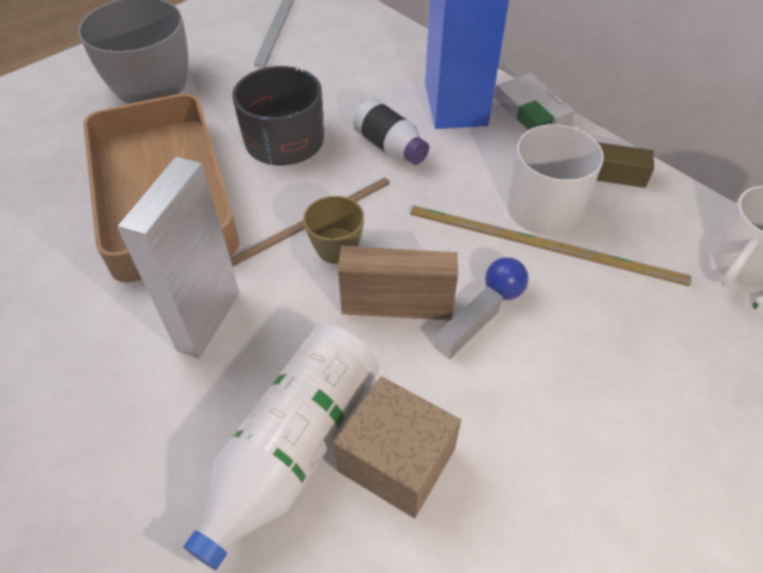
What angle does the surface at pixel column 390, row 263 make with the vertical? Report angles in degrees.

90

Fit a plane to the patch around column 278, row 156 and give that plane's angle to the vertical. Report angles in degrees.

3

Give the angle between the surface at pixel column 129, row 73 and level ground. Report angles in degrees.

85

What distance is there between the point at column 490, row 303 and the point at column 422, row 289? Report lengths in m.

0.070

